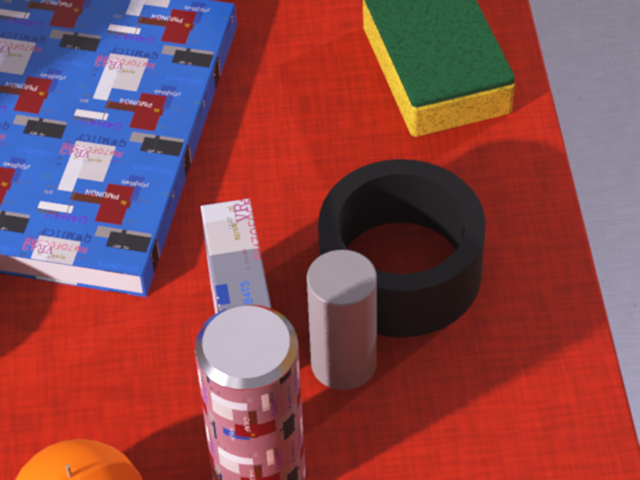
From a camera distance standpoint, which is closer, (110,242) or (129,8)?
(110,242)

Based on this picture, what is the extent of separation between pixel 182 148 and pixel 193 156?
2.5 centimetres

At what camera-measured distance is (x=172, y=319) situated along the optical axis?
43.32 inches

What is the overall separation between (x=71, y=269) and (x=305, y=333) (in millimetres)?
150

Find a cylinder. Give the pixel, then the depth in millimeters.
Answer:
[342,319], 1008 millimeters

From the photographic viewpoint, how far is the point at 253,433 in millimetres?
947

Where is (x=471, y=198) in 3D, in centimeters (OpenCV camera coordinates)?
(9.1, -2.5, 109.1)

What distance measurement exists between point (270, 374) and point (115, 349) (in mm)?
199

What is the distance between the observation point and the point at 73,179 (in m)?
1.142

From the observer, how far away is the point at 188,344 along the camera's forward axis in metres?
1.089

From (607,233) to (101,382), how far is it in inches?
51.66

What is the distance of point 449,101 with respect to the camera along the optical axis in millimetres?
1166

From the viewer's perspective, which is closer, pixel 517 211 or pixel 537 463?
pixel 537 463

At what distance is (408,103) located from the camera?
116.9cm

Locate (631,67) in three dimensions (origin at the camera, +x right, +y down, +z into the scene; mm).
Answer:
(424, -235, 2459)

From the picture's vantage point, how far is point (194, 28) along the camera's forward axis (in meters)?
1.221

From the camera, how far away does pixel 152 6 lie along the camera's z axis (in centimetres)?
123.4

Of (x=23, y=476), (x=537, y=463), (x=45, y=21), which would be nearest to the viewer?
(x=23, y=476)
